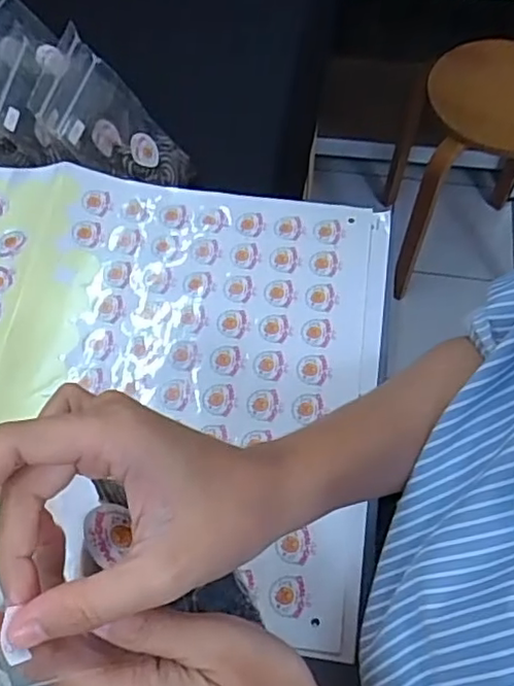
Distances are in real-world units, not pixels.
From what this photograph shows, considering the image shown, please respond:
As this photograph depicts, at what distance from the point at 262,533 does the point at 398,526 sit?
10.7cm

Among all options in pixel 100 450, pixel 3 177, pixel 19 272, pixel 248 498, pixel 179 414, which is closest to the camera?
pixel 100 450

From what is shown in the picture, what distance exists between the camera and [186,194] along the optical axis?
51.9cm

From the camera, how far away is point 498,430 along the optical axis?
28.5 centimetres

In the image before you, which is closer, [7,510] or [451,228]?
[7,510]

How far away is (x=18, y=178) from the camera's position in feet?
1.72

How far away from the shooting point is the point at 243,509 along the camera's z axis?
22.9 cm

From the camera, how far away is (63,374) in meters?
0.44

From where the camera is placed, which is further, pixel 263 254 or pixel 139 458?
pixel 263 254

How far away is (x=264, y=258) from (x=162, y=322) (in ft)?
0.30

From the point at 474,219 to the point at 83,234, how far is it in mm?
1459

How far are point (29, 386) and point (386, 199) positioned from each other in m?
1.45

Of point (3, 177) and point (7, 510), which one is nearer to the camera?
point (7, 510)

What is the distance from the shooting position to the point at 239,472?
237mm

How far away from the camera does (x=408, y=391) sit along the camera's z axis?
32.5 centimetres

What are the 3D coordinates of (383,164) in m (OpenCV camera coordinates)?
(0.339, -0.476, 1.771)

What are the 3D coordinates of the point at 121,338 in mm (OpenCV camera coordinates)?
(-96, -3, 457)

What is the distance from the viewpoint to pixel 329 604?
36.4 cm

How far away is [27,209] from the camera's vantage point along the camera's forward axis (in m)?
0.50

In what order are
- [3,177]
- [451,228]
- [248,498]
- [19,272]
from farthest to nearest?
[451,228], [3,177], [19,272], [248,498]

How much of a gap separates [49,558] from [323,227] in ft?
1.10

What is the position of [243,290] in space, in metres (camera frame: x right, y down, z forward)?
(-0.010, -0.038, 0.477)

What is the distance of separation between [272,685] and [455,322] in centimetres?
147.2
